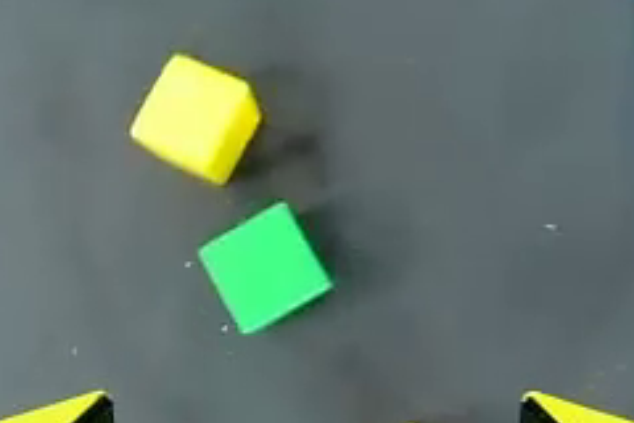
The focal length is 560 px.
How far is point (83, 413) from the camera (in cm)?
9.3
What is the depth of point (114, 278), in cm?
19.4
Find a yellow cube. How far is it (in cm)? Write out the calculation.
Location: (199, 117)
Edge pixels: (175, 164), (221, 72)
Size in pixels = sqrt((221 - 175)**2 + (164 - 72)**2) = 103 px
Physical size ~ 3.3 cm
Distance from the camera = focal length * physical size / size in pixels = 560 * 3.3 / 103 = 17.9 cm
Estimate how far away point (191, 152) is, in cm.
16.9
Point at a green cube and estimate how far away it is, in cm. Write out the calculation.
Location: (262, 265)
Edge pixels: (240, 226), (289, 313)
Size in pixels = sqrt((289 - 240)**2 + (313 - 226)**2) = 100 px
Physical size ~ 3.0 cm
Distance from the camera = focal length * physical size / size in pixels = 560 * 3.0 / 100 = 16.8 cm
